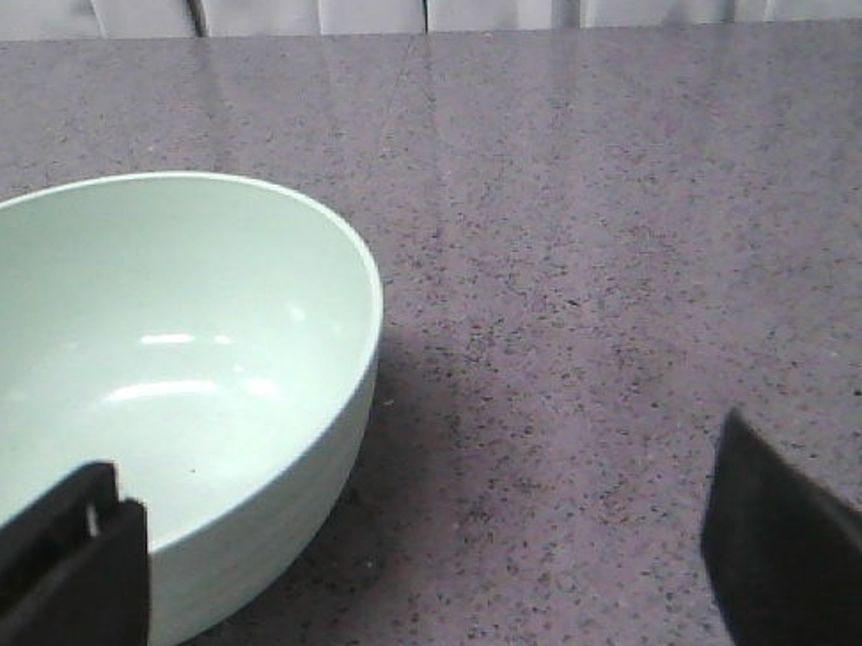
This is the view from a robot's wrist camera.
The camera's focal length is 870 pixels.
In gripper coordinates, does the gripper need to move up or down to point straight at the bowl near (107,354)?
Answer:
The gripper should go down.
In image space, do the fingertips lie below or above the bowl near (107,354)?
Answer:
In the 2D image, the fingertips are below the bowl near (107,354).
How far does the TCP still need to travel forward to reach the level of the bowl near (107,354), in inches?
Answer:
9.5in from the fingertips.
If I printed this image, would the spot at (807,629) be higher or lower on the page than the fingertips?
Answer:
The spot at (807,629) is lower in the image.
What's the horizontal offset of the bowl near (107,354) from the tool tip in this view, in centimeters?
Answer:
Probably 13.1cm to the left.
